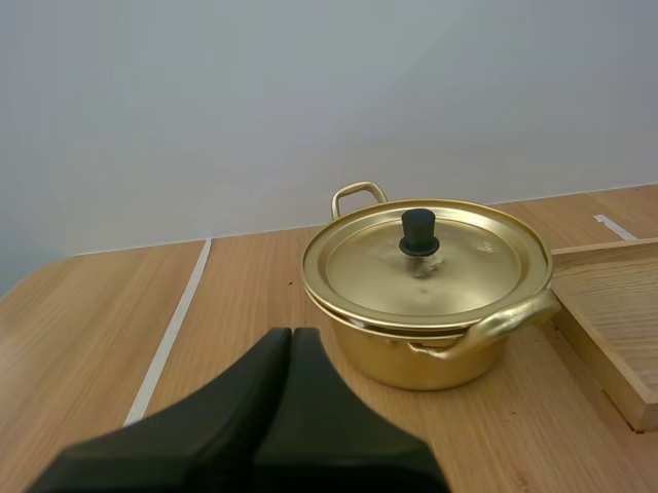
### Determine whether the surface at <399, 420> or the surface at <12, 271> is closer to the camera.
The surface at <399, 420>

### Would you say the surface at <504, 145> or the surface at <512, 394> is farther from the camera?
The surface at <504, 145>

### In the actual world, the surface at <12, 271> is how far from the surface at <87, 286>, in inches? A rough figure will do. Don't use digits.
Six inches

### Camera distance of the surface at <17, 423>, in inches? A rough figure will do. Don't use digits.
Eleven inches

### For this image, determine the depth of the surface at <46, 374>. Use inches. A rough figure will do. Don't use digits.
Thirteen inches

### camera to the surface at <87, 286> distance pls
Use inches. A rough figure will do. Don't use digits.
Seventeen inches

